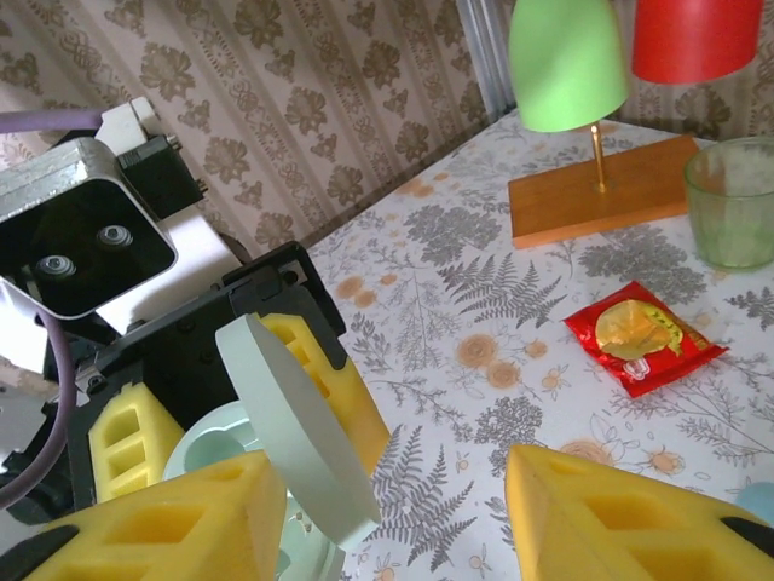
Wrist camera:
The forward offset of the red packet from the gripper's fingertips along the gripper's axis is 260 mm.
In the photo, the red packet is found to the right of the gripper.
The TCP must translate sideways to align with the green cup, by 261 mm to the right.
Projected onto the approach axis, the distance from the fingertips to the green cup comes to 279 mm.
